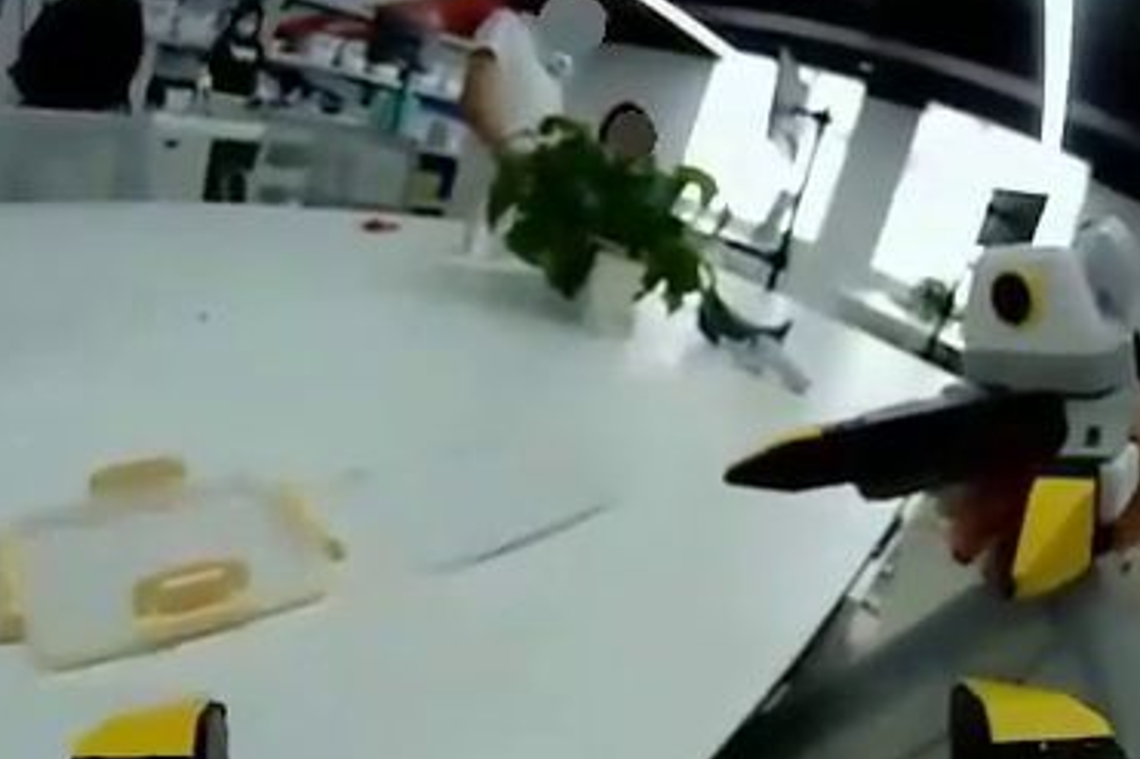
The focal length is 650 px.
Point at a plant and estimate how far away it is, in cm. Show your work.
Pixel: (579, 201)
Edges: (496, 181), (706, 260)
Apparent size = √((706 − 496)² + (260 − 181)²) = 224 px
Real size ≈ 32.7 cm
Depth = focal length × real size / apparent size = 650 × 32.7 / 224 = 94.9 cm
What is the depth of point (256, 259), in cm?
79.3
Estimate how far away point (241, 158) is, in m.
2.572
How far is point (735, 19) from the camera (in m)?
4.801
